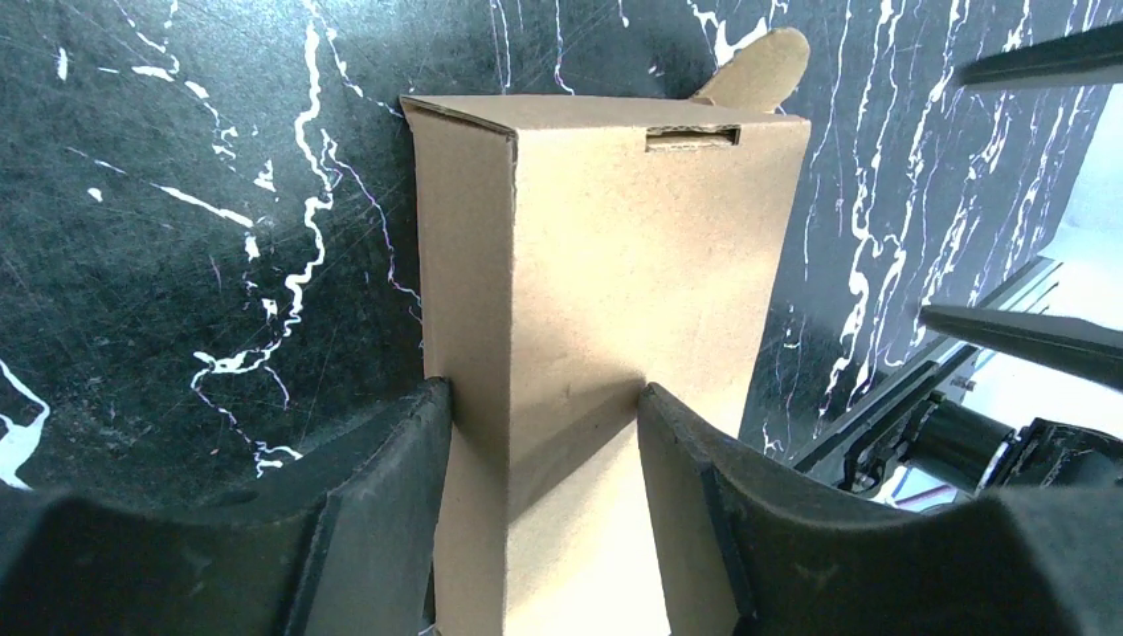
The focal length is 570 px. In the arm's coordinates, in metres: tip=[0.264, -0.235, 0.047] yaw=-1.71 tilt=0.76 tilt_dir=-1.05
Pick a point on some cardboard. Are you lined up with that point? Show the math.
Cardboard: pixel (605, 204)
Where the gripper would land if lowered straight down: (542, 391)
Error right in the image ≈ 0.001 m
Error up in the image ≈ 0.052 m
Image right, in the arm's axes = (cos(yaw), sin(yaw)) = (cos(-1.71), sin(-1.71)) = (-0.139, -0.990)
Image up, in the arm's axes = (-sin(yaw), cos(yaw)) = (0.990, -0.139)
Move = error right · image right + error up · image up = 0.001 · (-0.139, -0.990) + 0.052 · (0.990, -0.139) = (0.051, -0.008) m
New position = tip + move = (0.264, -0.235) + (0.051, -0.008) = (0.315, -0.243) m
Length of the move = √(0.051² + (-0.008)²) = 0.052 m
Lined up (within 0.02 m)? 0.052 ≥ 0.02, so no
